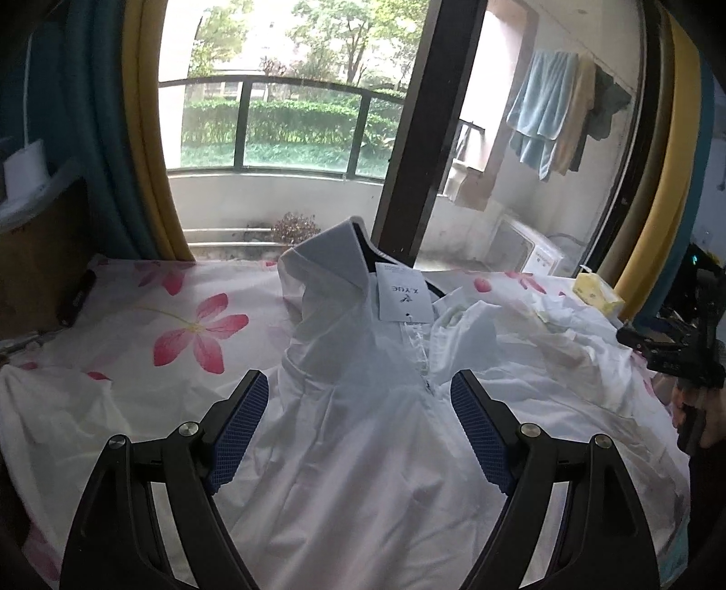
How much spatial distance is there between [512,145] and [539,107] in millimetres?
310

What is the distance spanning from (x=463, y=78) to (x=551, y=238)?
1849mm

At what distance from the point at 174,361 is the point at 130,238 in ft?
0.61

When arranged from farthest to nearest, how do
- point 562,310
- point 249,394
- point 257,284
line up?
point 562,310 > point 257,284 > point 249,394

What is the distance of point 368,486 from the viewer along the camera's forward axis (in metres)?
0.16

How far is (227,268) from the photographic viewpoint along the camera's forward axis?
324mm

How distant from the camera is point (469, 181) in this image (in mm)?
1817

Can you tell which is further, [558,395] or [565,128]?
[565,128]

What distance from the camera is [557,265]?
1558 mm

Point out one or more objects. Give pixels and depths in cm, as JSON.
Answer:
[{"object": "flower-print bed", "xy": [191, 327], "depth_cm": 24.0}, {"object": "collar", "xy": [327, 259], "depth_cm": 21.6}]

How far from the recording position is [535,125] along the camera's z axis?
1004mm

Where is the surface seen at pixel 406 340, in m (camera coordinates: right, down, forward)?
(0.048, 0.043, 0.278)

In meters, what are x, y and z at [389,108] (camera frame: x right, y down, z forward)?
(0.203, -1.239, 1.532)

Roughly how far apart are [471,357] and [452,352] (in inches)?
0.93

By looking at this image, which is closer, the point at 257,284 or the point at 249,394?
the point at 249,394

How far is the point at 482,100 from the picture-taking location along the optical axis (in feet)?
5.04

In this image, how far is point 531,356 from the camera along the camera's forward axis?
0.989 feet

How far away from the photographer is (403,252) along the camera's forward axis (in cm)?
47.6
